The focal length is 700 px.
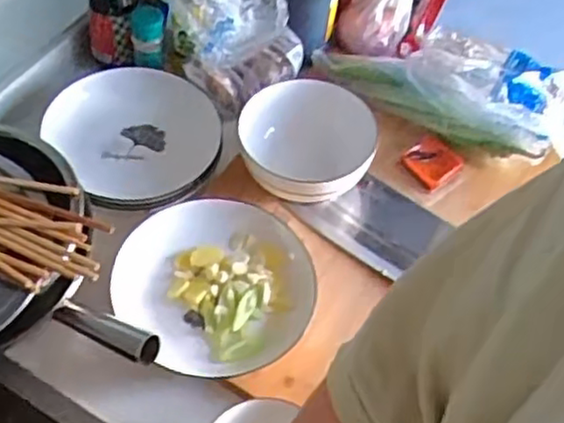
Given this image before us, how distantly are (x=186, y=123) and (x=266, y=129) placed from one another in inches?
4.73

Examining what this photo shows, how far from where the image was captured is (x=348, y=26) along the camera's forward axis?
1018 mm

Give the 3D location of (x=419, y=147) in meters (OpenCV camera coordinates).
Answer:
(0.171, -0.080, 0.885)

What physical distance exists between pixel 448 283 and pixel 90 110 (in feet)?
1.989

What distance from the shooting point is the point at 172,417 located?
680 mm

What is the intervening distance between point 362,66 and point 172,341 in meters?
0.457

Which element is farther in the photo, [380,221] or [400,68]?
[400,68]

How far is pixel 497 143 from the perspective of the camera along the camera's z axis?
889 millimetres

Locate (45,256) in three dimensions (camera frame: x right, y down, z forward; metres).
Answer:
(-0.217, 0.041, 0.630)

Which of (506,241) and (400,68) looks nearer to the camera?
(506,241)

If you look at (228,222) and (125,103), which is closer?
(228,222)

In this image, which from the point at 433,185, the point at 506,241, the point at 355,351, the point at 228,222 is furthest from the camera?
the point at 433,185

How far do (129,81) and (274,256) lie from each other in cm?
32.0

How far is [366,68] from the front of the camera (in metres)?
0.926

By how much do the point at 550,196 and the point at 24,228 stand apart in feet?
1.595

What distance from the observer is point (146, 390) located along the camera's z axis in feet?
2.245

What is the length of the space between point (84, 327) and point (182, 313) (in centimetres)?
11.6

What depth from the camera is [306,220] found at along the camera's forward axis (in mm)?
827

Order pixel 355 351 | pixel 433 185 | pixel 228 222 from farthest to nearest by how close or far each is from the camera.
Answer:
pixel 433 185 > pixel 228 222 > pixel 355 351

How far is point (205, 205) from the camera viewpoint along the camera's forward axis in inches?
30.29

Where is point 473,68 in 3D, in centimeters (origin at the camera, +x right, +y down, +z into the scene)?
(25.2, -18.9, 94.1)

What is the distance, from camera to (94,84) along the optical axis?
875 millimetres

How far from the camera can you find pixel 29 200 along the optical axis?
0.667 meters
